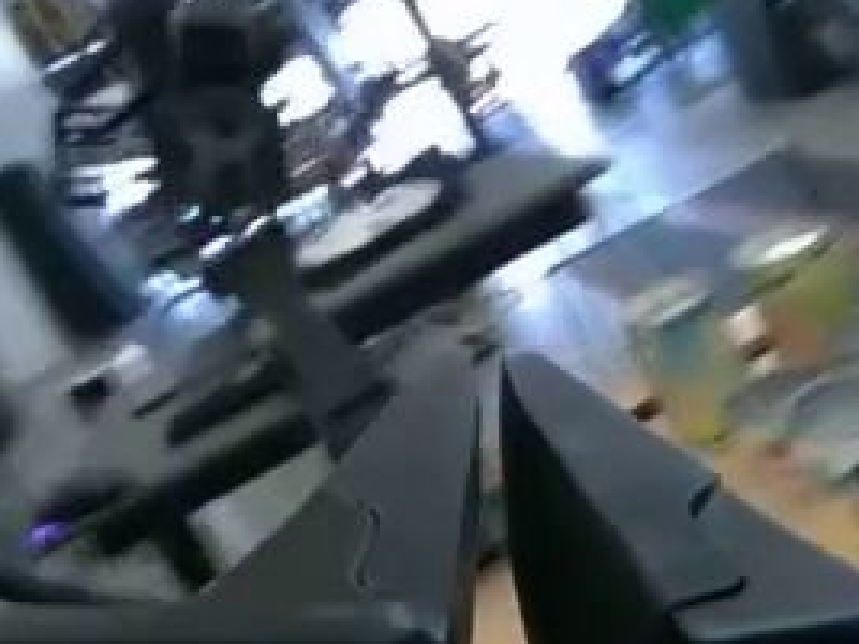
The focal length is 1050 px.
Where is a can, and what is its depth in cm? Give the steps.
Position in the image: (686, 362)
Edge pixels: (652, 287), (726, 437)
Apparent size = √((726 - 652)² + (437 - 287)²) = 167 px
Actual size ≈ 10.5 cm
Depth = focal length · actual size / apparent size = 1050 · 10.5 / 167 = 66.0 cm
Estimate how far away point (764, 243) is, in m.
0.68
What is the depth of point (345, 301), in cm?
118.1
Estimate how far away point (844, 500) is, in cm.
48.3
